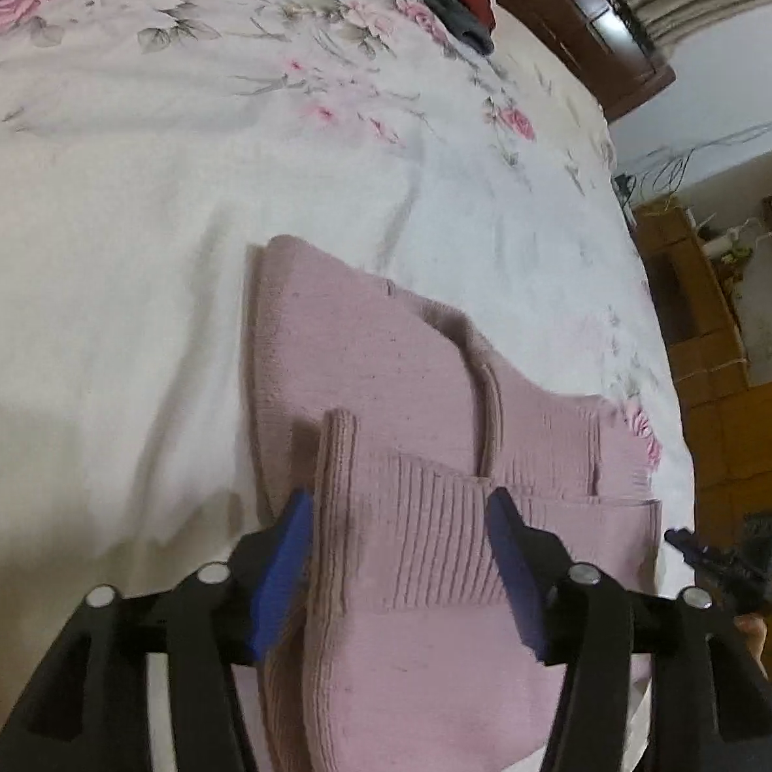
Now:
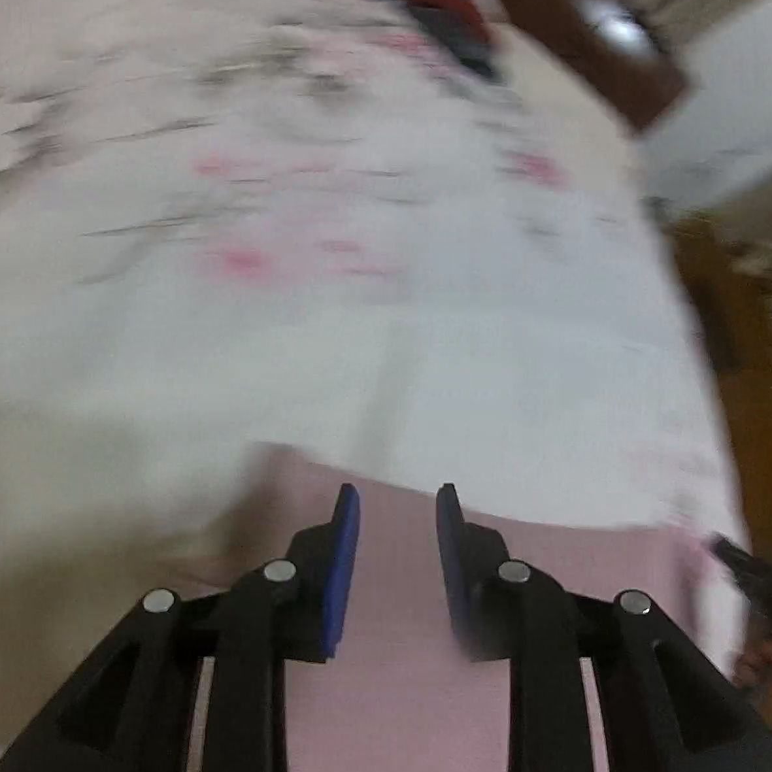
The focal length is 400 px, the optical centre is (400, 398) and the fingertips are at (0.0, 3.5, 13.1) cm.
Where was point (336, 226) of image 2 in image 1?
[374, 112]
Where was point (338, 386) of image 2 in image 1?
[374, 191]
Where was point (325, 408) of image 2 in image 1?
[365, 199]
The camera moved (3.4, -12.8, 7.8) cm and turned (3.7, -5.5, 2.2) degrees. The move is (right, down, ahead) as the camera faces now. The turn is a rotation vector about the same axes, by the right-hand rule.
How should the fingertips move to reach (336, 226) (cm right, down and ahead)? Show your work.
Match in image 1: (374, 112)
Lens distortion: too large to triangulate
Depth by eye ≈ 23.1 cm
Right of the camera ≈ -3.9 cm
Down from the camera ≈ -10.7 cm
Offset = (right, down, depth) − fingertips = (-3.9, -10.7, 23.1) − (0.0, 3.5, 13.1) = (-3.9, -14.2, 10.0) cm
Between the fingers? no
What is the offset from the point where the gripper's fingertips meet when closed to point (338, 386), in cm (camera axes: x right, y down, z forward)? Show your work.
Match in image 1: (374, 191)
Lens distortion: too large to triangulate
Depth by eye ≈ 19.8 cm
Right of the camera = (x − centre x) × depth ÷ focal length = (338 − 400) × 19.8 ÷ 400 = -3.1 cm
Down from the camera = (y − centre y) × depth ÷ focal length = (386 − 398) × 19.8 ÷ 400 = -0.6 cm
Offset = (right, down, depth) − fingertips = (-3.1, -0.6, 19.8) − (0.0, 3.5, 13.1) = (-3.1, -4.1, 6.7) cm
Between the fingers? no
